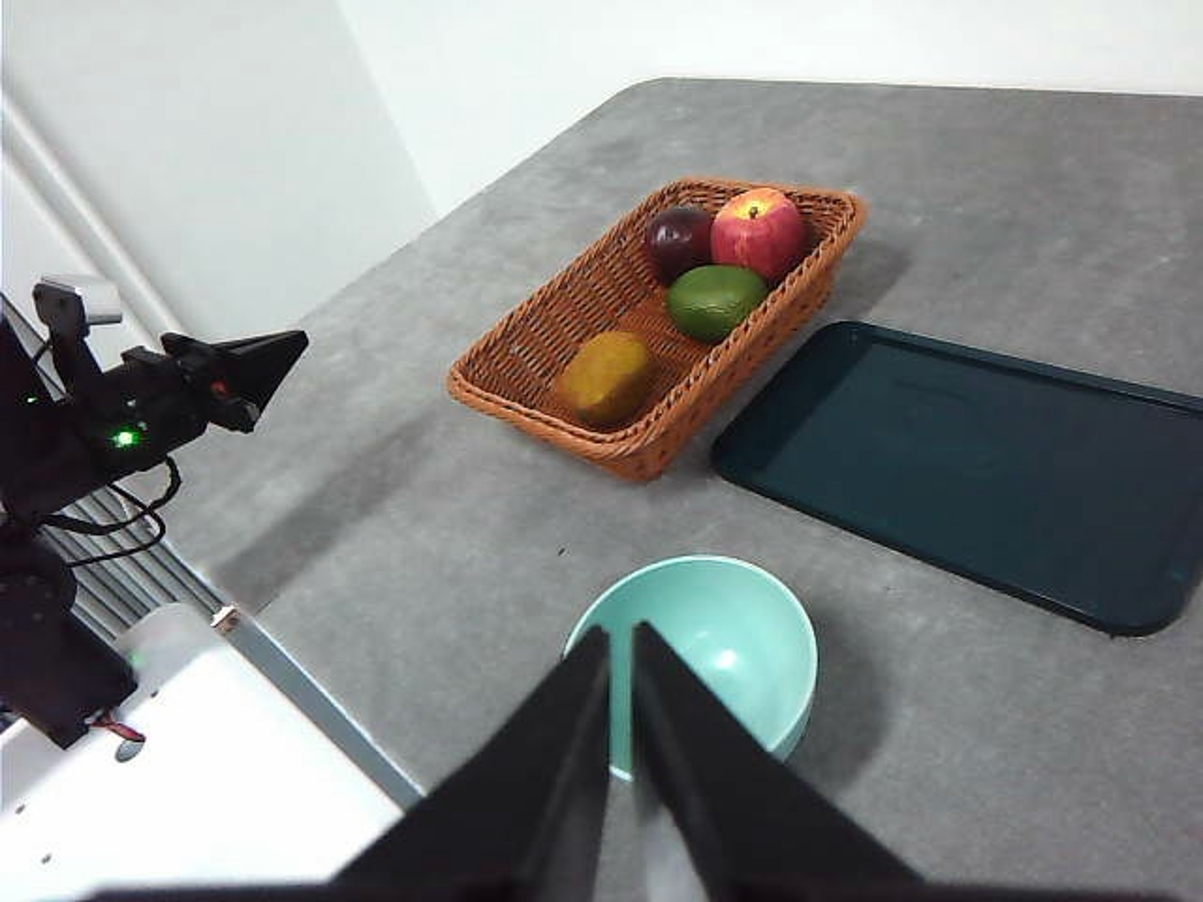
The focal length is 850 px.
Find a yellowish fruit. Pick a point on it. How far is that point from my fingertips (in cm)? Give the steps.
Where the fingertips would meet: pixel (623, 652), depth ≈ 12.3 cm
Yellowish fruit: pixel (606, 376), depth ≈ 56.2 cm
Ahead = object depth - fingertip depth = 56.2 - 12.3 = 43.9 cm
Right of the fingertips ≈ -0.8 cm
Down from the fingertips ≈ -7.7 cm
Distance = √(ahead² + right² + down²) = √(43.9² + (-0.8)² + (-7.7)²) = 44.6 cm
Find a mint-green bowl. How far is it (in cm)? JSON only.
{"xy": [781, 609], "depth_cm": 39.6}
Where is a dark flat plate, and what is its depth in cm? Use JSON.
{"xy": [978, 461], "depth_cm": 48.7}
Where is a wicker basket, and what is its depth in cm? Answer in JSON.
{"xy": [540, 346], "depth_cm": 64.6}
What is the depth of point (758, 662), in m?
0.416
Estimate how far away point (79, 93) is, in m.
1.201
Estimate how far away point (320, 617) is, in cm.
55.5
